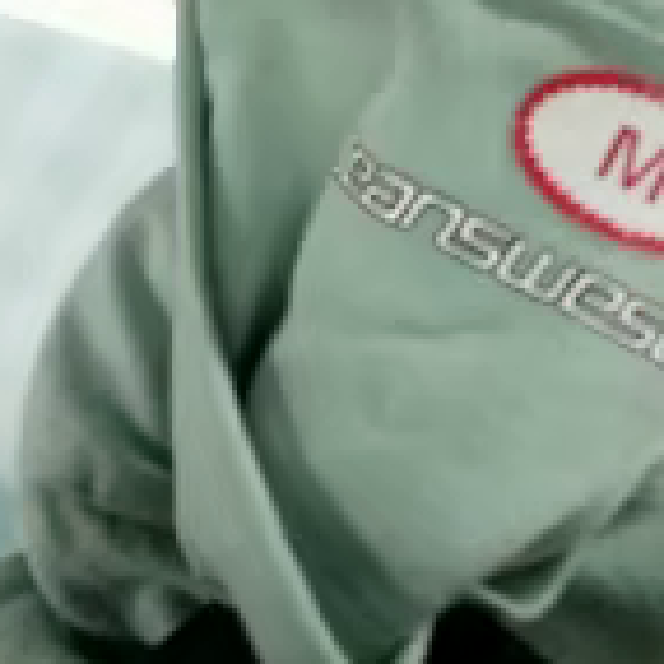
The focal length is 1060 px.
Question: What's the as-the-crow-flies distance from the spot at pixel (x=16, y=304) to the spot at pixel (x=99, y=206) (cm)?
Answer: 8.4 cm

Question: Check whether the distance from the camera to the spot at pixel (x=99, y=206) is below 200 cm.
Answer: Yes

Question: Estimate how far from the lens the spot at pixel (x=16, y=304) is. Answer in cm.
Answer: 67.6 cm

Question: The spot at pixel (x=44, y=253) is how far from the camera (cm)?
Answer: 68.9 cm

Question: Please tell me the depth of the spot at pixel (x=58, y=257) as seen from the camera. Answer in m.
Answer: 0.687 m

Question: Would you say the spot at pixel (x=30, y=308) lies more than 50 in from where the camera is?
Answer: No

